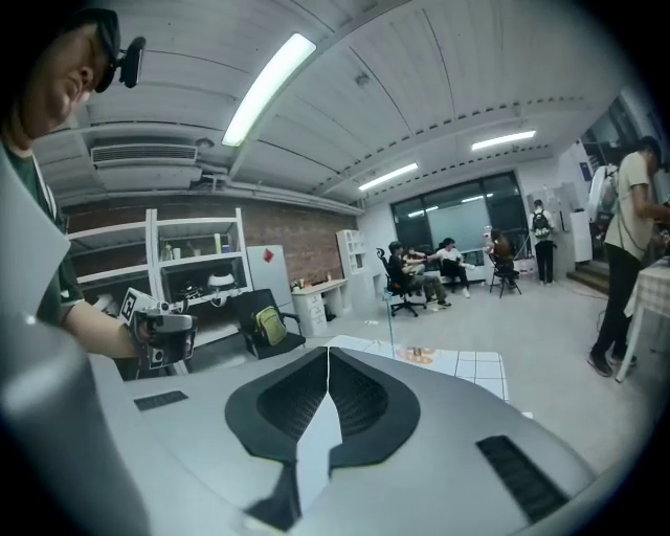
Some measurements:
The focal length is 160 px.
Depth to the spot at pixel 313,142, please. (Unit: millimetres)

Estimated at 1869 mm.

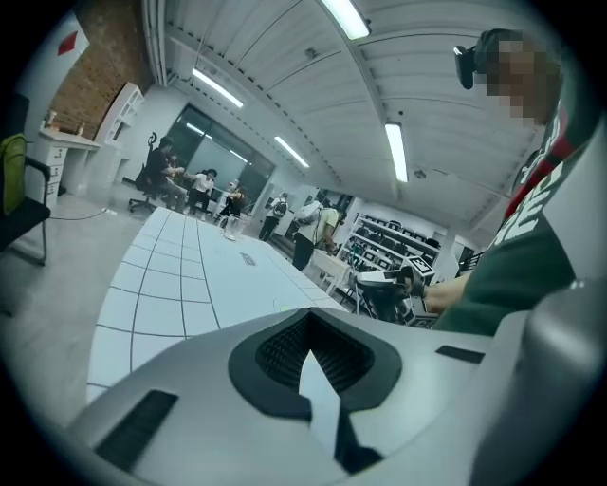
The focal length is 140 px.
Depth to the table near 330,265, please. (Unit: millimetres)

Estimated at 2018 mm.

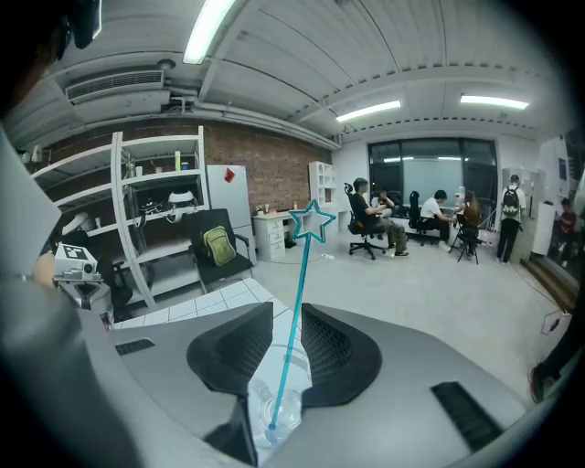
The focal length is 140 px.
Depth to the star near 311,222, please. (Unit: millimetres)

Estimated at 2883 mm.

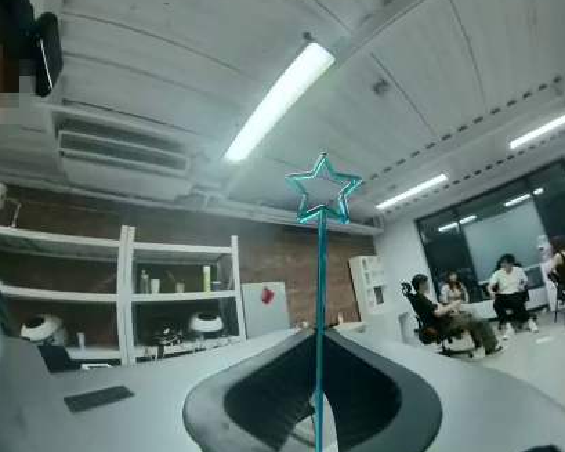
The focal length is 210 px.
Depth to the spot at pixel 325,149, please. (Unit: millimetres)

Estimated at 2273 mm.

